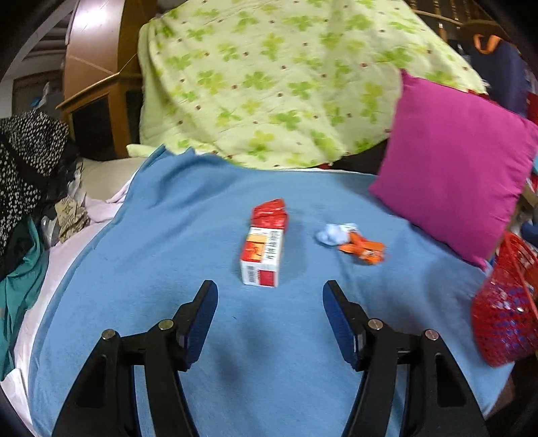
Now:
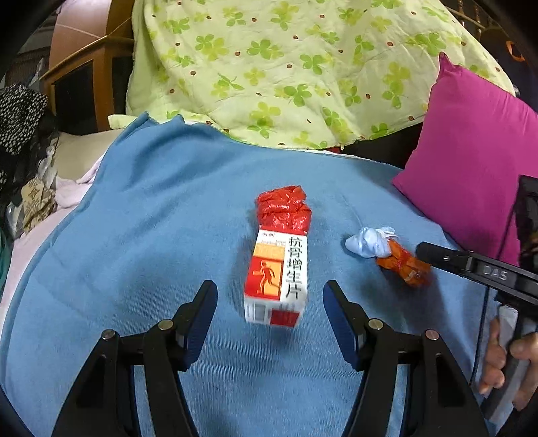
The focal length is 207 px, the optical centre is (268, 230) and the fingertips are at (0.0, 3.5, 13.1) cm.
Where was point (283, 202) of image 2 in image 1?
[269, 210]
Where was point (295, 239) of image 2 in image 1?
[274, 232]
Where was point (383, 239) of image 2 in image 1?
[343, 231]
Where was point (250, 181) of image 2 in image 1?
[249, 197]
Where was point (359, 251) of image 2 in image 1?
[325, 241]
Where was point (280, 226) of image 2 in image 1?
[265, 225]
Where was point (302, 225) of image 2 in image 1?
[281, 223]
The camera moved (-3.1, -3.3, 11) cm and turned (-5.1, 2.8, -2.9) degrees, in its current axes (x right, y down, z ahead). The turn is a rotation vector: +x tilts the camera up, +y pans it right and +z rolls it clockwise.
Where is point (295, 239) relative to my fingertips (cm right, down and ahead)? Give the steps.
Match in image 1: (274, 232)
Lens distortion: small
Corrected for the turn = (274, 232) rotated by (5.1, -2.8, 2.9) degrees = (264, 214)
Disparity in x = 264 - 295 = -31 px
Pixels from centre = 264 - 268 = -4 px
Depth = (focal length * move right - pixels from centre * move ahead) / disparity = (207 * (-3.1) - (-4) * 11) / (-31) = (-641.7 - (-44)) / (-31) = -597.7 / (-31) = 19.3 cm
Right of the camera = (x - centre x) * depth / focal length = (295 - 268) * 19.3 / 207 = 2.5 cm
Down from the camera = (y - centre y) * depth / focal length = (239 - 230) * 19.3 / 207 = 0.8 cm
Offset = (right, down, depth) - fingertips = (2.5, 0.8, 19.3) - (0.0, 3.5, 13.1) = (2.5, -2.7, 6.2) cm
Between the fingers? no
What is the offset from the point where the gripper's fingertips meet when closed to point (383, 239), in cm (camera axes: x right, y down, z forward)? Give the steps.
Match in image 1: (343, 231)
Lens distortion: too large to triangulate
Depth by eye ~ 21.8 cm
Right of the camera ~ 13.7 cm
Down from the camera ~ 1.1 cm
Offset = (right, down, depth) - fingertips = (13.7, 1.1, 21.8) - (0.0, 3.5, 13.1) = (13.7, -2.4, 8.7) cm
Between the fingers? no
